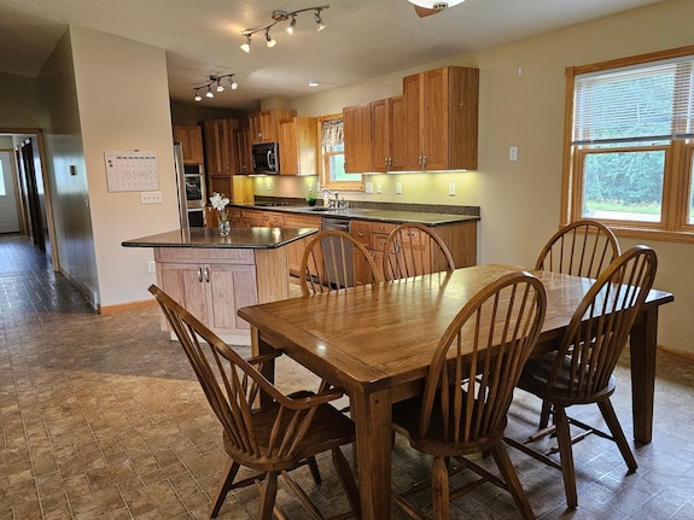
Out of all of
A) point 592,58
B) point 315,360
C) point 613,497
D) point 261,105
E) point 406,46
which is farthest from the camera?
point 261,105

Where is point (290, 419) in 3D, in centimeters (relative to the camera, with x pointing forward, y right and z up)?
(170, -20, -56)

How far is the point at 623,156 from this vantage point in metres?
3.46

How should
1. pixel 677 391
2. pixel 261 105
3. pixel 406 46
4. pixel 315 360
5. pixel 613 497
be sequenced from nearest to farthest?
pixel 315 360
pixel 613 497
pixel 677 391
pixel 406 46
pixel 261 105

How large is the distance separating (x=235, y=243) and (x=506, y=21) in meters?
2.53

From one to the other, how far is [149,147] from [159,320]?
174cm

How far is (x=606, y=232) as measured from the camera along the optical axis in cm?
261

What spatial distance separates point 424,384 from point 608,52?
3.09m

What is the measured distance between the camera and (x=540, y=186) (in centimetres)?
397

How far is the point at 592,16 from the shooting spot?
3381 mm

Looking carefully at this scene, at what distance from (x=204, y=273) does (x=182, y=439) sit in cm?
141

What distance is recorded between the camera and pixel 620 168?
3492 mm

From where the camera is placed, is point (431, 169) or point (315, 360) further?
point (431, 169)

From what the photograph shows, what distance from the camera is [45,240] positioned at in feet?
28.4

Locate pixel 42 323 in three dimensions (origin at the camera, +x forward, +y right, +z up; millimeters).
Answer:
(4401, -2755, -579)

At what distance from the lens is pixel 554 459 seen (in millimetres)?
2196

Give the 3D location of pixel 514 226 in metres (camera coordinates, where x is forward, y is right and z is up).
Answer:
(4.22, 1.46, 0.29)

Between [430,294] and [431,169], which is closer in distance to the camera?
[430,294]

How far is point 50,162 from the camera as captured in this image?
6338 mm

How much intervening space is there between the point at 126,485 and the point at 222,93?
570cm

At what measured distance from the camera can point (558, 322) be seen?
1806 millimetres

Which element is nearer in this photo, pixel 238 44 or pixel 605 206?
pixel 605 206

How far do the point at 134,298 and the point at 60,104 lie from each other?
2.22 meters
